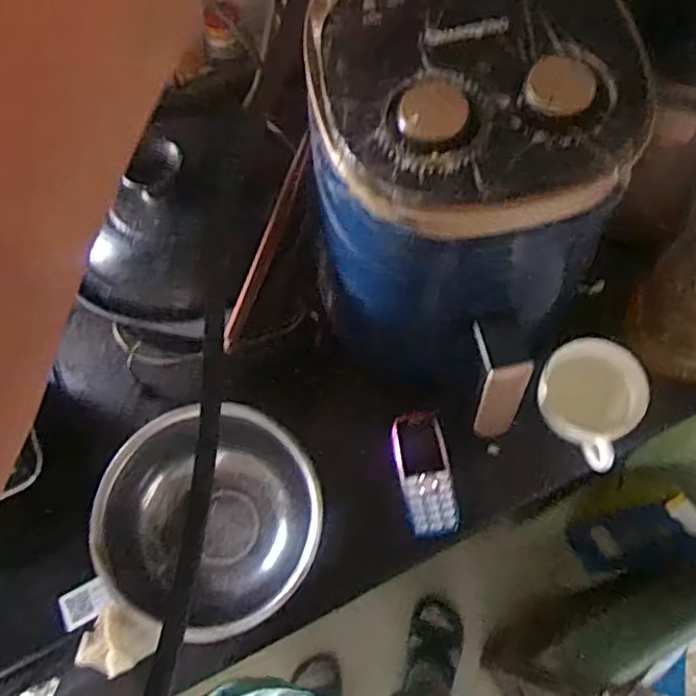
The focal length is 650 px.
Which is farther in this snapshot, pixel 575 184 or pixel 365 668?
pixel 365 668

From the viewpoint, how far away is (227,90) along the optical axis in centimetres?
65.8

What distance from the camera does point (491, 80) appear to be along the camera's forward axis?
402mm

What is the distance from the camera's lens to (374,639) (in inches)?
48.08

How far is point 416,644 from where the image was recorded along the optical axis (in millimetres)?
1215

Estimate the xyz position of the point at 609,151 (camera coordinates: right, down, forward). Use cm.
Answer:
(15.6, -11.8, 39.2)

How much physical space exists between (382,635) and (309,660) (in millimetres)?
142

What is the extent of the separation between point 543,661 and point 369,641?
0.366m

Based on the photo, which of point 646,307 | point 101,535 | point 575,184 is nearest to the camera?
point 575,184

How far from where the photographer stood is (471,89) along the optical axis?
401mm

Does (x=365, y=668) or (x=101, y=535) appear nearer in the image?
(x=101, y=535)

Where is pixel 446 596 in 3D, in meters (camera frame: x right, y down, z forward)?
(0.186, 0.469, 1.237)

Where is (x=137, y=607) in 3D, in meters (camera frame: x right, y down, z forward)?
(-0.180, 0.221, 0.558)

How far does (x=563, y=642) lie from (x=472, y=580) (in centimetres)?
29.7

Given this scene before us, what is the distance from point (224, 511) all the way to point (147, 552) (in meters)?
0.074

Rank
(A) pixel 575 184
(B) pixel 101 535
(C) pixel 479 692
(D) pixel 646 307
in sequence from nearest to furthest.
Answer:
(A) pixel 575 184
(B) pixel 101 535
(D) pixel 646 307
(C) pixel 479 692

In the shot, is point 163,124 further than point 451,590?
No

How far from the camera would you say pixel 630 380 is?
1.830 ft

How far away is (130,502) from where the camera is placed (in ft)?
1.844

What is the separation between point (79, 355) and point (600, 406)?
0.494 meters

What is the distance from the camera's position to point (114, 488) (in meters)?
0.551

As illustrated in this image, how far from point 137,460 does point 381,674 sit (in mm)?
844

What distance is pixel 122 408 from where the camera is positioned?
653mm
